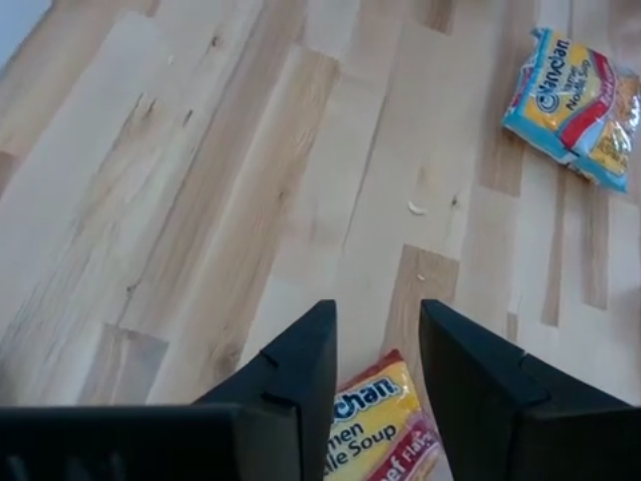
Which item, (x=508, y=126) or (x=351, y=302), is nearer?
(x=351, y=302)

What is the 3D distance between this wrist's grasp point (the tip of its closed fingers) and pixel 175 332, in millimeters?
194

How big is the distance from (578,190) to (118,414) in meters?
0.427

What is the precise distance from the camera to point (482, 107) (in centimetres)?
39.0

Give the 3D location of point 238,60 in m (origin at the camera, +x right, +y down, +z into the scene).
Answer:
(-0.066, -0.145, 0.354)

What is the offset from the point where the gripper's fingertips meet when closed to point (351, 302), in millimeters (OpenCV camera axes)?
(7, 23, 190)

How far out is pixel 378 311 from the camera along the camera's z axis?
300 mm

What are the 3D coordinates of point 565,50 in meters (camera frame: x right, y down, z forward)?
(0.226, -0.175, 0.387)

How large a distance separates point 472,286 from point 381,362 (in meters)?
0.098

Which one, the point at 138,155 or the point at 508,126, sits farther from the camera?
the point at 508,126

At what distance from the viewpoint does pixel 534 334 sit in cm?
31.7

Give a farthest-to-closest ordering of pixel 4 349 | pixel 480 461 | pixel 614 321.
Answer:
pixel 614 321, pixel 4 349, pixel 480 461

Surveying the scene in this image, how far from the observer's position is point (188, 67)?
34.2 cm

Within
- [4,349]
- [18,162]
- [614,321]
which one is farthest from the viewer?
[614,321]

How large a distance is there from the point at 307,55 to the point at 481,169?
177mm

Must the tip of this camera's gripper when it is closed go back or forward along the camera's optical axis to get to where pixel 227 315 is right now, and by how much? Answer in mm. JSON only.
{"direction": "forward", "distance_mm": 170}

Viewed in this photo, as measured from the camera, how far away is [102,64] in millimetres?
328

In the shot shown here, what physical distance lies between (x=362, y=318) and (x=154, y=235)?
14.9cm

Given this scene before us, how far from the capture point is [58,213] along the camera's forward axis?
0.282 metres

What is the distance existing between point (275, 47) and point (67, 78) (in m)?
0.159

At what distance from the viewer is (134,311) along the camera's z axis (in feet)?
0.882

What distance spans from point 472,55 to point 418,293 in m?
0.251

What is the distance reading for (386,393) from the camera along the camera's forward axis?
24.9 cm

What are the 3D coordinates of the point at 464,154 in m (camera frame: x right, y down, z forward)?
(0.123, -0.074, 0.366)

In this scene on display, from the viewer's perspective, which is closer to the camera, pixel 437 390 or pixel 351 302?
pixel 437 390

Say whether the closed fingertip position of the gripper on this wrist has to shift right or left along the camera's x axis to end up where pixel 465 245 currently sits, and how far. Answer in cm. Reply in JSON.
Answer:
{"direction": "right", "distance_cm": 9.9}

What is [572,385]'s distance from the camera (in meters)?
0.061
